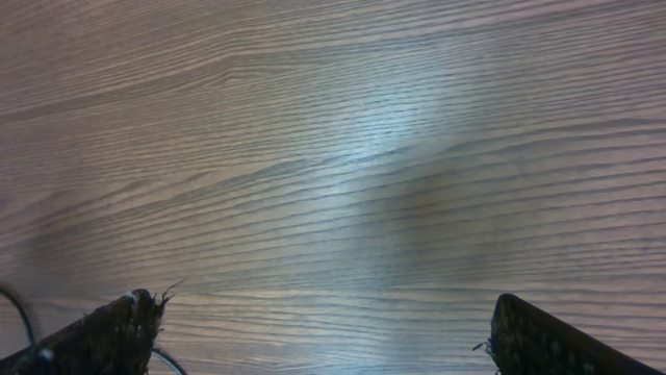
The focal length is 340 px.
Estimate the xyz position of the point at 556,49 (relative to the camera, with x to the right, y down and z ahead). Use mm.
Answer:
(170, -102, 251)

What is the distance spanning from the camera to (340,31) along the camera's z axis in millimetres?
285

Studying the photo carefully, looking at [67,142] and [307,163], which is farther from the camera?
[67,142]

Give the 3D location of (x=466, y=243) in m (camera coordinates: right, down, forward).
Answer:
(0.113, 0.047, 0.278)

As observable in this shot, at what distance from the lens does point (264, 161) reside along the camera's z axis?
1.018ft

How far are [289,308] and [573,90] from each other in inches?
11.73

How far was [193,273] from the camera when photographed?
33.8cm

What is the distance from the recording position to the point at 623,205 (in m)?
0.251

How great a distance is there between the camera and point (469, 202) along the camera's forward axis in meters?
0.275

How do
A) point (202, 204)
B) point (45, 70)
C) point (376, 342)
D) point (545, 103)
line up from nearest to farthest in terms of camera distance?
point (545, 103) → point (376, 342) → point (202, 204) → point (45, 70)

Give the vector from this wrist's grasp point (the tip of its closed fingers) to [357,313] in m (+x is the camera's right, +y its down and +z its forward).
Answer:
(0.025, 0.080, 0.210)

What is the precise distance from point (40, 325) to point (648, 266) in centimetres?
60.1

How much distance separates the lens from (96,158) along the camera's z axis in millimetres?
351

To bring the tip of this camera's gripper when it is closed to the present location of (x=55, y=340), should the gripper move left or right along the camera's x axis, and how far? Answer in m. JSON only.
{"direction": "left", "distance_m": 0.053}

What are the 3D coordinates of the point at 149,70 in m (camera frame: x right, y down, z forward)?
(-0.177, -0.113, 0.328)

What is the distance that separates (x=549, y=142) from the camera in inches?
10.16

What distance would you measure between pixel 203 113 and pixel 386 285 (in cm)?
23.2

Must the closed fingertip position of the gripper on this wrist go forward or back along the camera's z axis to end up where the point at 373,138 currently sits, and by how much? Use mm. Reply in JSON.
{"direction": "forward", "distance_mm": 192}

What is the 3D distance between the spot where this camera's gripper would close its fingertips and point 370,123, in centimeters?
21.4

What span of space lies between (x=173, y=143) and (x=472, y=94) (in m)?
0.276

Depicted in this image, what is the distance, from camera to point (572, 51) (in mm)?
249

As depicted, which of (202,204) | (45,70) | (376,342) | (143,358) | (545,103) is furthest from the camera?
(45,70)

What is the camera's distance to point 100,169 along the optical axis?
1.151ft

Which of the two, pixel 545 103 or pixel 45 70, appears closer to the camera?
pixel 545 103

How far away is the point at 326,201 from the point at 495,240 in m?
0.144

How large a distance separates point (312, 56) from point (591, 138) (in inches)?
8.99
